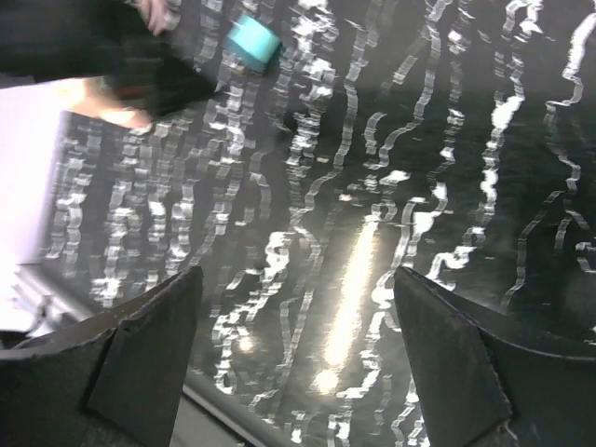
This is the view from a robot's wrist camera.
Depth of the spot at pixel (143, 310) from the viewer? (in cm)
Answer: About 9.8 cm.
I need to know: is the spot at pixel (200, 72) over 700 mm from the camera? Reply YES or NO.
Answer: NO.
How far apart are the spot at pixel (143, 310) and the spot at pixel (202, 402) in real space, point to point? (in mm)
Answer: About 414 mm.
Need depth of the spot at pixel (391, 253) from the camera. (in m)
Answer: About 0.338 m.
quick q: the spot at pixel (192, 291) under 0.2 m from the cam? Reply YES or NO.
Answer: YES.
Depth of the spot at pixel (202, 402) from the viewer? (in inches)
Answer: About 17.8 in.
